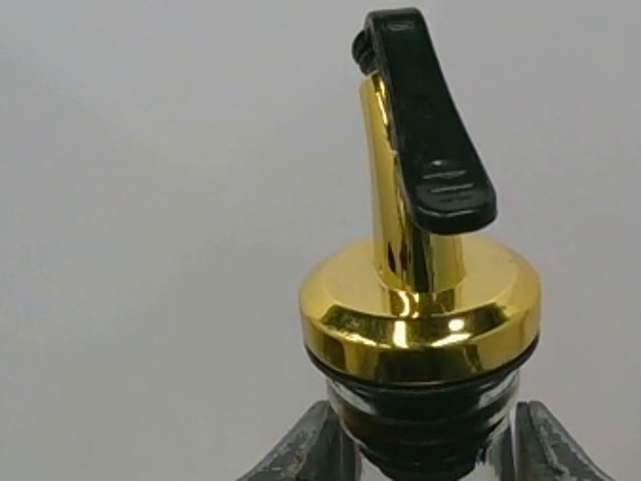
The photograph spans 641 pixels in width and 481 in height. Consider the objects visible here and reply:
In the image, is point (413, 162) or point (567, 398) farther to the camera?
point (567, 398)

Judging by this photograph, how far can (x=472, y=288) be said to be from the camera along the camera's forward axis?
0.116m

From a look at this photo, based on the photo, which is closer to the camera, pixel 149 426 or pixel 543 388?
pixel 543 388

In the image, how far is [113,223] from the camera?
0.402 meters

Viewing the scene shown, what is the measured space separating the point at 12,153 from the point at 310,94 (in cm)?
14.4

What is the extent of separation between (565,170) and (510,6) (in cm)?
7.0

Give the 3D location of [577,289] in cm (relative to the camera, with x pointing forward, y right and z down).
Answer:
(35.4, 11.4, 2.2)

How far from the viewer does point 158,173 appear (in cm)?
38.8

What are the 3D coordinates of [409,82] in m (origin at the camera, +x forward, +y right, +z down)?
(0.108, 0.012, -0.020)

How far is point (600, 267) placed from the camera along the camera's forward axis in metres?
0.349

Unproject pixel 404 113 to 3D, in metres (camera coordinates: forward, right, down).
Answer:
(0.106, 0.011, -0.016)

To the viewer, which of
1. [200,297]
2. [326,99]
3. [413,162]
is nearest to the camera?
[413,162]

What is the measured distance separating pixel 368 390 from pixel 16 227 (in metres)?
0.336

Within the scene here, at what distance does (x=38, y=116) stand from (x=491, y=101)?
7.93 inches

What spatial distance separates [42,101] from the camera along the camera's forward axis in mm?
392

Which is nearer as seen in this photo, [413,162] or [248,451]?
[413,162]

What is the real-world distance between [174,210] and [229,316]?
0.056m

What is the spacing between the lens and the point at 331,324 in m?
0.117

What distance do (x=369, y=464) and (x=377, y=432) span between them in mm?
10

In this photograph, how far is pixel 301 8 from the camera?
1.144 ft

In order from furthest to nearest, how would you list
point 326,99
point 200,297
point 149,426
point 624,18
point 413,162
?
point 149,426 > point 200,297 > point 326,99 > point 624,18 > point 413,162

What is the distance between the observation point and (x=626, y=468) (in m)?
0.377

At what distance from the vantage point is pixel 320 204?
373mm
